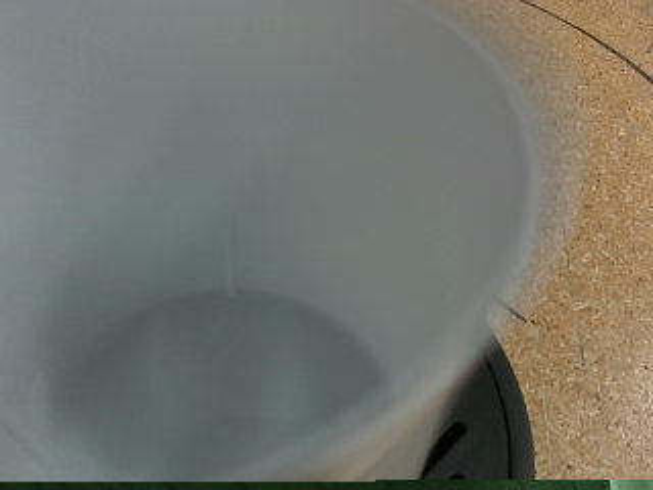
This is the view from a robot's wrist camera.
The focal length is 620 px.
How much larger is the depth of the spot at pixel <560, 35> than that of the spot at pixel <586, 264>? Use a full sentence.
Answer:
In this image, the spot at pixel <560, 35> is behind the spot at pixel <586, 264> by roughly 80 millimeters.
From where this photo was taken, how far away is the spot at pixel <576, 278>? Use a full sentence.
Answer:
Relative to the camera, the spot at pixel <576, 278> sits at a depth of 188 millimeters.
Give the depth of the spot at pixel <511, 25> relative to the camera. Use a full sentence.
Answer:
The distance from the camera to the spot at pixel <511, 25> is 276 millimeters.
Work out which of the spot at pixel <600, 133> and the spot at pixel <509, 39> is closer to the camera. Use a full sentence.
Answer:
Comparing the spot at pixel <600, 133> with the spot at pixel <509, 39>, the nearer to the camera is the spot at pixel <600, 133>.
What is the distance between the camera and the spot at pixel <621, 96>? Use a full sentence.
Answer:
The spot at pixel <621, 96> has a depth from the camera of 244 millimeters.
